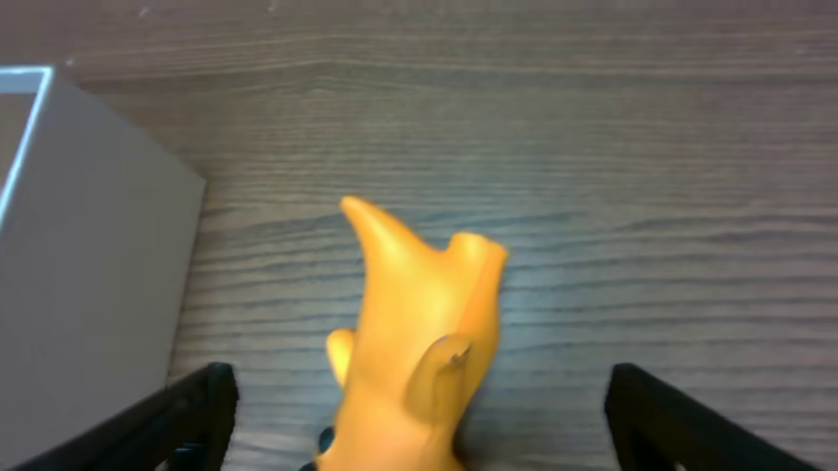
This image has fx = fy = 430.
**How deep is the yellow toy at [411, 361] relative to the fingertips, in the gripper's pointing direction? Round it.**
Projected onto the approach axis, the distance from the fingertips to the yellow toy at [411, 361] comes to 5 cm.

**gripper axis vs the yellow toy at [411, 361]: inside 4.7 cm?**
Yes

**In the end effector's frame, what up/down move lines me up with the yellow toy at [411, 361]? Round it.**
For the arm to point straight at the yellow toy at [411, 361], its up/down shift in the gripper's frame is 3 cm down.

